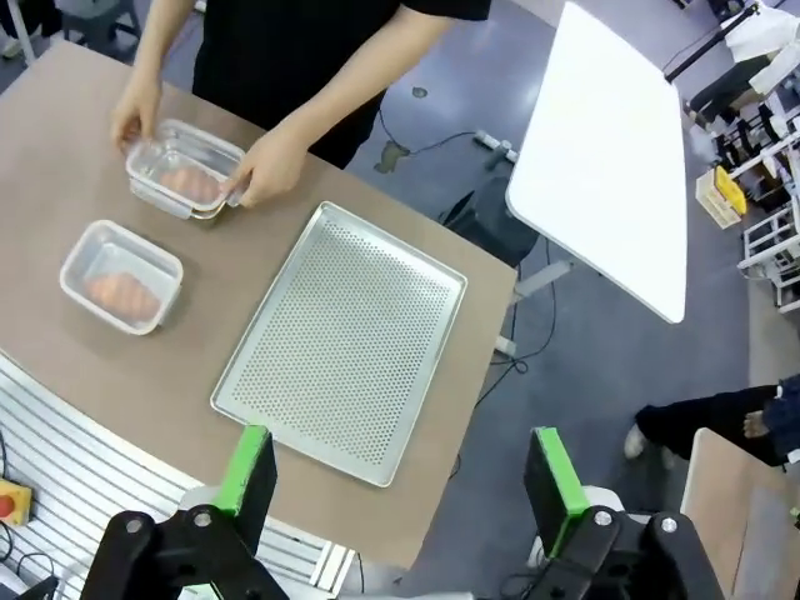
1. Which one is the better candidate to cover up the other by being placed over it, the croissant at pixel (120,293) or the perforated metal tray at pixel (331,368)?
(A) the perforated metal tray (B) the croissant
(A)
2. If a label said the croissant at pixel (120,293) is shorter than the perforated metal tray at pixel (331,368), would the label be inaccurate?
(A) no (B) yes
(A)
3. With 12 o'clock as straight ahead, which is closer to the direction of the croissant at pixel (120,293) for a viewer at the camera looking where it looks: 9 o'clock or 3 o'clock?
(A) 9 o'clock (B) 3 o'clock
(A)
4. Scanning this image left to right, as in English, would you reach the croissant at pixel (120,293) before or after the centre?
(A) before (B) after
(A)
